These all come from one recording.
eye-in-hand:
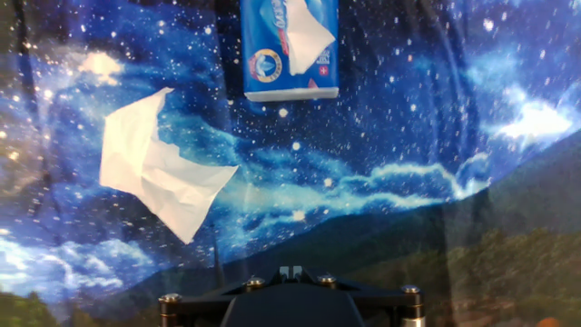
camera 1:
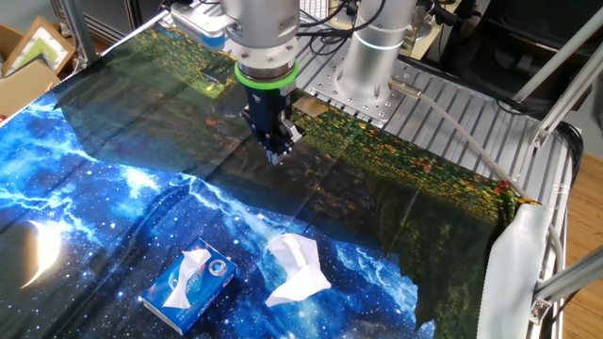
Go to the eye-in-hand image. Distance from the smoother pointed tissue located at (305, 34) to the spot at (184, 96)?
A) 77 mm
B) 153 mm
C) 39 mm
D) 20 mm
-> B
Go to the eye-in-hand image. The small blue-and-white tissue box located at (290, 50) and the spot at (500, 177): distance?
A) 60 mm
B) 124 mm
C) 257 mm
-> C
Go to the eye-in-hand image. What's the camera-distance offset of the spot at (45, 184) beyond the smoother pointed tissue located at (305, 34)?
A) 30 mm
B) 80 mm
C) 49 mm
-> B
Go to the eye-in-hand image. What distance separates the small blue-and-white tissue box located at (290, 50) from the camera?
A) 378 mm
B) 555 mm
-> A
